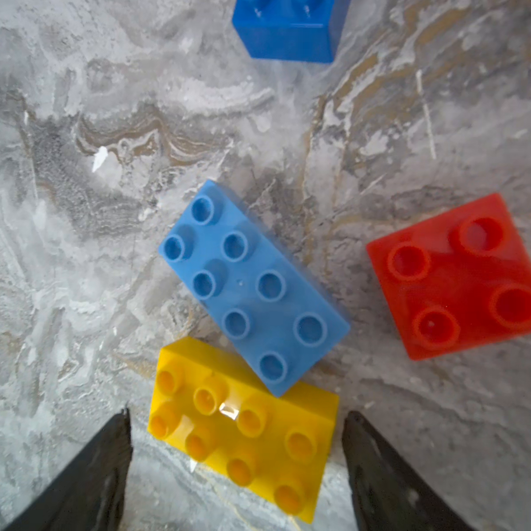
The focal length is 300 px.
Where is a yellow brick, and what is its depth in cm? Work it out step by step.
Location: (268, 450)
Opposite edges: (153, 392), (326, 460)
Size in pixels = sqrt((326 - 153)^2 + (460 - 392)^2) = 186 px
Actual size: about 6.3 cm
Distance from the camera = focal length * actual size / size in pixels = 300 * 6.3 / 186 = 10.2 cm
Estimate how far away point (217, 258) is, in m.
0.100
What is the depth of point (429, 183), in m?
0.092
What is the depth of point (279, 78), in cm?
11.0
